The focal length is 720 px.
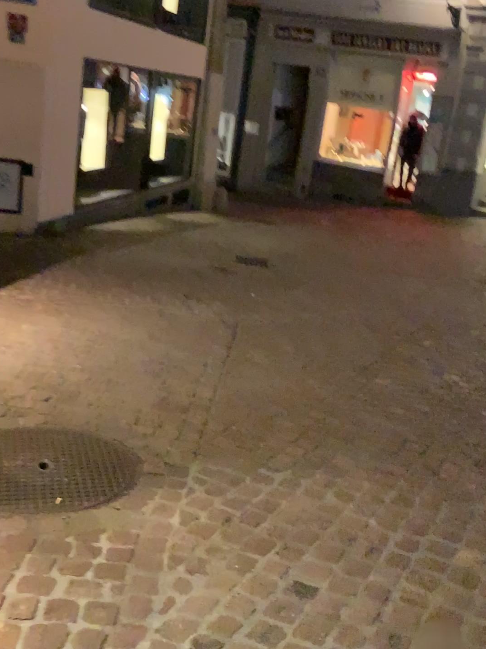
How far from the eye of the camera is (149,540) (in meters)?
2.36

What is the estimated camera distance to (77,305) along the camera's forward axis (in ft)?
16.4

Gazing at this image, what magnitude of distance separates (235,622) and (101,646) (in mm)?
349

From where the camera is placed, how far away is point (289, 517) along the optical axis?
2541 mm

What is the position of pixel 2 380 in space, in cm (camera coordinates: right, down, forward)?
(-115, 26, 354)

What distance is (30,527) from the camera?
2.37m

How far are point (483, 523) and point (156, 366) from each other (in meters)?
2.03

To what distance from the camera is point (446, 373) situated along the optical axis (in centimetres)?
413

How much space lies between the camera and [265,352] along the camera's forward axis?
442cm

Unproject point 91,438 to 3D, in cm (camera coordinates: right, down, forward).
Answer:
(-63, 47, 307)

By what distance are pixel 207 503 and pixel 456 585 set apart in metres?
0.89

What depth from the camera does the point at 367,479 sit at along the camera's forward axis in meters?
2.83

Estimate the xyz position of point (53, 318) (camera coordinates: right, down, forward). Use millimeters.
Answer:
(-1190, -38, 4617)

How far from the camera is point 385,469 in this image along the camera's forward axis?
2922mm

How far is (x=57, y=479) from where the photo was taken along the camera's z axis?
270 cm
